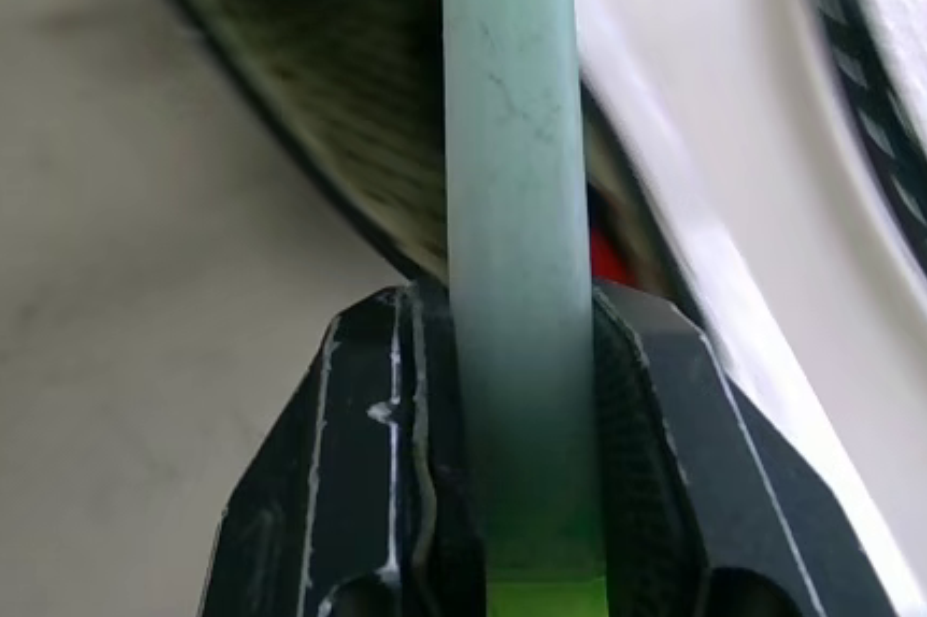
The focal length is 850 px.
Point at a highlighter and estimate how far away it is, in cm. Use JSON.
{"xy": [510, 226], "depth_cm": 8.3}
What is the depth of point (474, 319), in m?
0.081
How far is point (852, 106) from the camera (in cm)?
30.9
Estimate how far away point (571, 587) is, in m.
0.078
